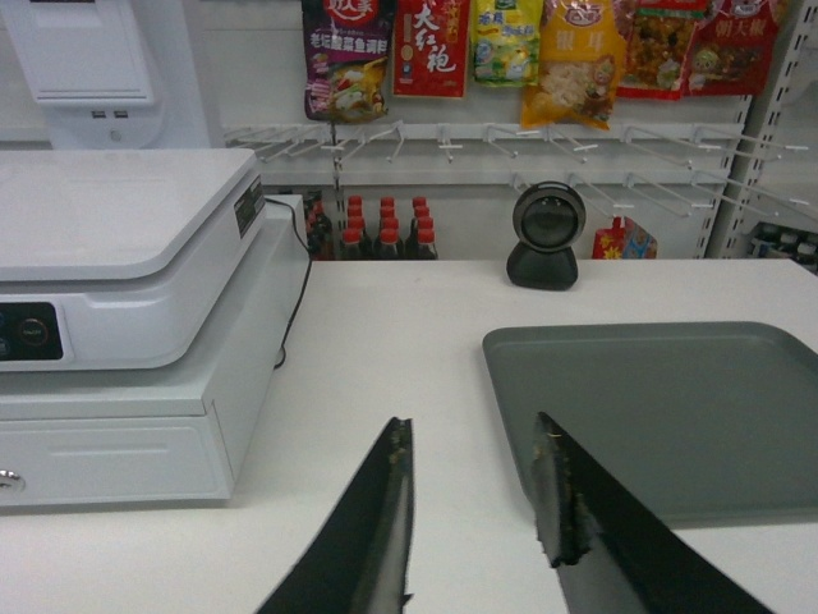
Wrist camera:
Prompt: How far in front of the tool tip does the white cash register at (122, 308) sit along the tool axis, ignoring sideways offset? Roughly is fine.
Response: About 19 centimeters.

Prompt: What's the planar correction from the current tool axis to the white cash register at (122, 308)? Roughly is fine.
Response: 18 centimeters left and 8 centimeters down.

